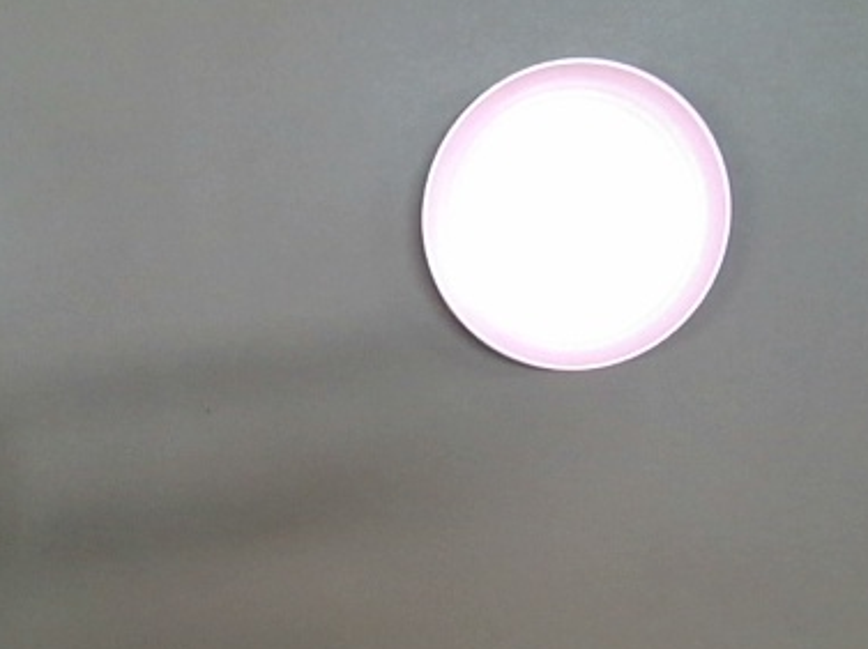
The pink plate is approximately 0.20 m in width.
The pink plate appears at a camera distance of 0.59 m.
